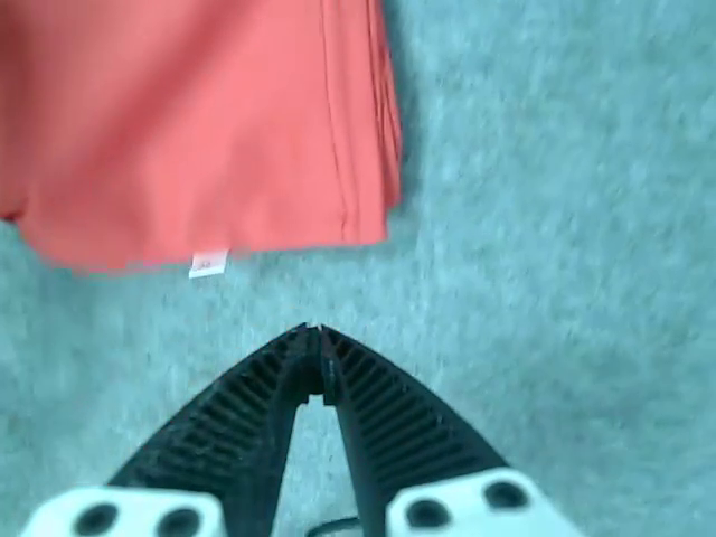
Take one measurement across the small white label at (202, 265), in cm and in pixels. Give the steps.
True size ≈ 1.6 cm
Opposite edges: (190, 267), (225, 263)
Size in the image = √((225 - 190)² + (267 - 263)²) = 35 px
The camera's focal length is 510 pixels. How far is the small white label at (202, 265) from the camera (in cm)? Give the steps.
Distance from the camera = focal length × true size / size in the image = 510 × 1.6 / 35 = 23.3 cm
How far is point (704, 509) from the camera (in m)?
0.265
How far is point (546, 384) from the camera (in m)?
0.249
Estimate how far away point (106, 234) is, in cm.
22.6
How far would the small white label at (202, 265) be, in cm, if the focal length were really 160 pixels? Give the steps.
Distance from the camera = focal length × true size / size in the image = 160 × 1.6 / 35 = 7.3 cm
